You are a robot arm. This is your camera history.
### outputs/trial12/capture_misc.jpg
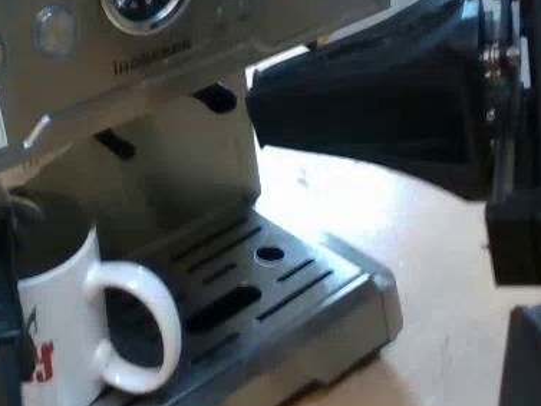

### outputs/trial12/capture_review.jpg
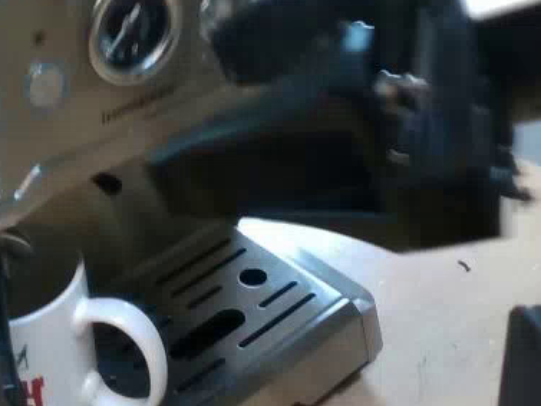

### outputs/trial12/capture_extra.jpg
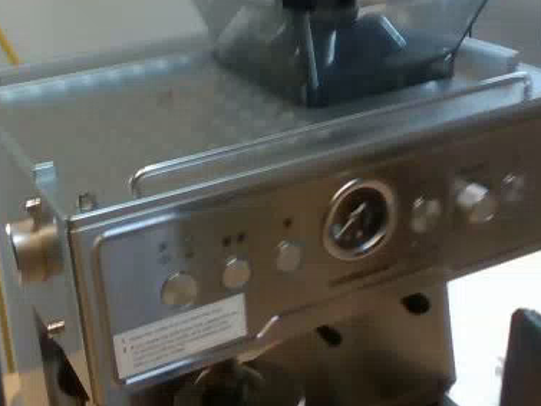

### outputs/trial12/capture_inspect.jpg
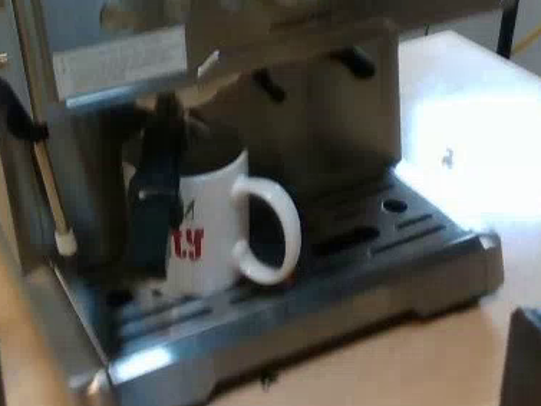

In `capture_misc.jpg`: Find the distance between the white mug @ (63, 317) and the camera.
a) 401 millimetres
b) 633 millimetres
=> a)
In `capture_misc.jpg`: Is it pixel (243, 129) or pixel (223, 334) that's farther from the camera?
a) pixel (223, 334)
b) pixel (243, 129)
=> b)
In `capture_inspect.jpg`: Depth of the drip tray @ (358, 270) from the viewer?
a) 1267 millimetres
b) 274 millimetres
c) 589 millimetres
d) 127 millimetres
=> c)
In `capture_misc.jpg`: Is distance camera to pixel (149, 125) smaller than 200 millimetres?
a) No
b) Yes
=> a)
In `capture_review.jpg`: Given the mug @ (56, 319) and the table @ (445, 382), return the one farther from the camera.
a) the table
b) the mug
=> a)
